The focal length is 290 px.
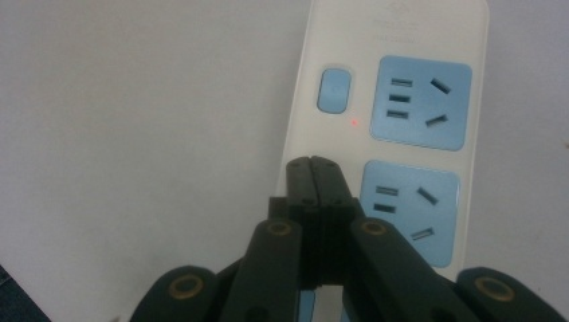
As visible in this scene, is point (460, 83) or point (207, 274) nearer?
point (207, 274)

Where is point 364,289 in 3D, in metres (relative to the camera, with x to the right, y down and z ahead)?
(0.018, 0.028, 0.064)

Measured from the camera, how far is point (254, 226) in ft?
0.455

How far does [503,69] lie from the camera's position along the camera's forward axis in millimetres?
138

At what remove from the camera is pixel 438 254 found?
0.333ft

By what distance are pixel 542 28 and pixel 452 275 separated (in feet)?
0.420

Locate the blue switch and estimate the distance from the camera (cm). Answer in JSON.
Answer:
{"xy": [336, 89], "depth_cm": 11.4}

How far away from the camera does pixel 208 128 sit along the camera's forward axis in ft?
0.482

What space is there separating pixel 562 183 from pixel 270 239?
0.142 meters

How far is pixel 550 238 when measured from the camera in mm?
127

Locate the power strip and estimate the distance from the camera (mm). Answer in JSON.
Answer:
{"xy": [403, 134], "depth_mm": 109}

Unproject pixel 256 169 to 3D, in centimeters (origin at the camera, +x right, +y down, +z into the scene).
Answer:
(-1.3, 0.4, 14.2)

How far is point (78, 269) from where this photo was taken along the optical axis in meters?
0.143

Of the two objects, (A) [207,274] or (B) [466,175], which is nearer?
(A) [207,274]

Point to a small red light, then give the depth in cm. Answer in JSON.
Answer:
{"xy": [353, 122], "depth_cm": 11.2}

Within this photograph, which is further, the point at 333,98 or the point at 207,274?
the point at 333,98

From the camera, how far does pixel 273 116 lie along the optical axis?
14.5 cm

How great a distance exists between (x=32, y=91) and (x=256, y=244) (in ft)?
0.559

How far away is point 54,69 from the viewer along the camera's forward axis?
6.26 inches

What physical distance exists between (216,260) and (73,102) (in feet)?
0.376
